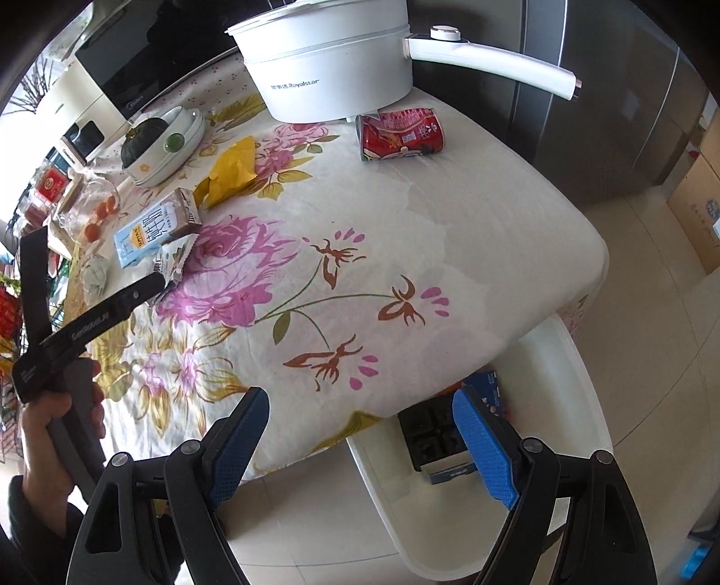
[request] Find a blue box and give the pixel. Answer in JSON.
[reply] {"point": [488, 389]}
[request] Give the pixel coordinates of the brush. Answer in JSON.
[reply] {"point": null}
[request] What's the camera depth reading for the dark tray, in mm? Answer in JSON.
[reply] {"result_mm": 406}
[request] Where in the image do you see the white bin, and how far from the camera (in mm)? Answer in JSON.
[reply] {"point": [580, 383], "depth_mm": 194}
[request] The spot at (176, 249) is less than 100mm from camera, true? Answer in JSON.
[reply] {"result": false}
